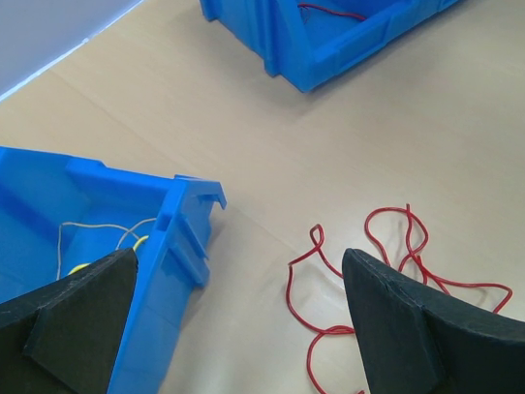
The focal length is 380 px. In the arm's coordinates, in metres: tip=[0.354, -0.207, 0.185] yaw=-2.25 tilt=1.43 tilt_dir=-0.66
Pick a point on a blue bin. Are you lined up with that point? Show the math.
Blue bin: pixel (0, 232)
Spot straight below the gripper: (272, 345)
Error right in the picture ~ -0.194 m
Error up in the picture ~ 0.068 m
Picture right, in the arm's axes = (cos(yaw), sin(yaw)) = (cos(-2.25), sin(-2.25)) = (-0.628, -0.778)
Picture up, in the arm's axes = (-sin(yaw), cos(yaw)) = (0.778, -0.628)
Move = error right * picture right + error up * picture up = -0.194 * (-0.628, -0.778) + 0.068 * (0.778, -0.628) = (0.175, 0.108) m
New position = tip + move = (0.354, -0.207) + (0.175, 0.108) = (0.529, -0.099) m
Length of the move = sqrt(0.175**2 + 0.108**2) = 0.206 m
Lined up (within 0.02 m)? 0.206 >= 0.02, so no
